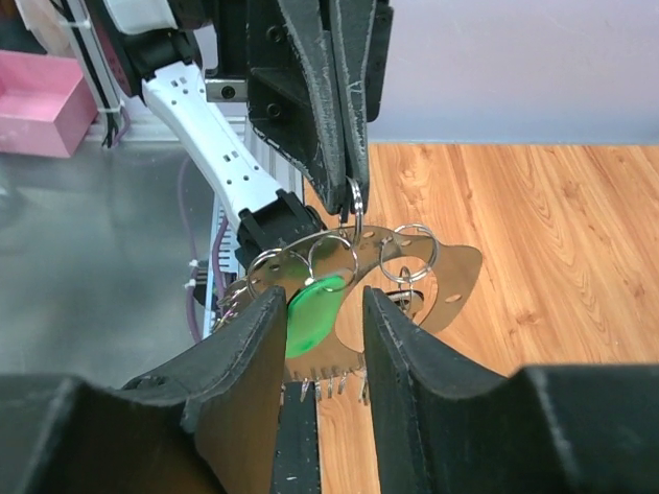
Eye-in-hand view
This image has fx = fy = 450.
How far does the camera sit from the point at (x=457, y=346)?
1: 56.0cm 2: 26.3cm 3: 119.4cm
1: 56.0cm

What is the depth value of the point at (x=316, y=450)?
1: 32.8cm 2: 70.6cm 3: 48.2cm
3: 48.2cm

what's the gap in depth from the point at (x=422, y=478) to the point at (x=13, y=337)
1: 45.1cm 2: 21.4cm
1: 45.1cm

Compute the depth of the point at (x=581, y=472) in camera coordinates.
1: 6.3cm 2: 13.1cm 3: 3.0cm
3: 3.0cm

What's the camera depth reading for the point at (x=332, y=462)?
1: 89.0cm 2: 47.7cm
2: 47.7cm

